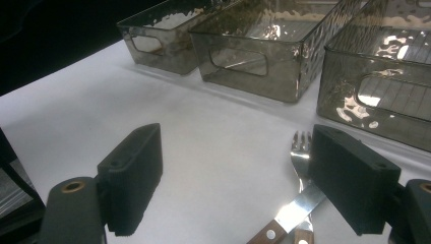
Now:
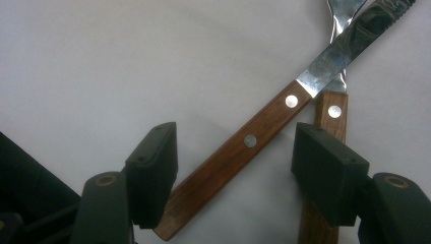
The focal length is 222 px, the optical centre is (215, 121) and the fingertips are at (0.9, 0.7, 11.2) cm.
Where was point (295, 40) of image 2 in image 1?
[276, 191]
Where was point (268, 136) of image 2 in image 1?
out of view
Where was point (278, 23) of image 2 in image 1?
[265, 179]
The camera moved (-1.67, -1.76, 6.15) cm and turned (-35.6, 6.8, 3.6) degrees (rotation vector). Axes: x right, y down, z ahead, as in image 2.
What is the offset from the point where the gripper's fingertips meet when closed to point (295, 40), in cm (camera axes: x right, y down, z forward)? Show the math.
Same point in image 1: (276, 191)
Lens distortion: small
Without the rotation = (276, 191) rotated by (35.6, -6.8, -3.6) degrees = (248, 45)
Parallax in x = 248 - 295 = -47 px
Pixels from centre = 248 - 215 = 33 px
Depth = (focal length * move right - pixels from centre * move ahead) / parallax = (222 * (-1.67) - 33 * 6.15) / (-47) = (-370.74 - 202.95) / (-47) = -573.69 / (-47) = 12.2 cm
Right of the camera = (x - centre x) * depth / focal length = (295 - 215) * 12.2 / 222 = 4.4 cm
Down from the camera = (y - centre y) * depth / focal length = (40 - 121) * 12.2 / 222 = -4.5 cm
Offset = (right, down, depth) - fingertips = (4.4, -4.5, 12.2) - (0.9, 0.7, 11.2) = (3.5, -5.2, 1.0) cm
If I closed now, would that point be between the fingertips? no
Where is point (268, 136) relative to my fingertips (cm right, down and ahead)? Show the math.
Same point in image 1: out of view, so can't triangulate
Depth by eye: about 10.5 cm
Right of the camera = (x - centre x) * depth / focal length = (268 - 215) * 10.5 / 222 = 2.5 cm
Down from the camera = (y - centre y) * depth / focal length = (136 - 121) * 10.5 / 222 = 0.7 cm
Offset = (right, down, depth) - fingertips = (2.5, 0.7, 10.5) - (0.9, 0.7, 11.2) = (1.6, 0.0, -0.7) cm
If I closed now, would that point be between the fingertips? yes
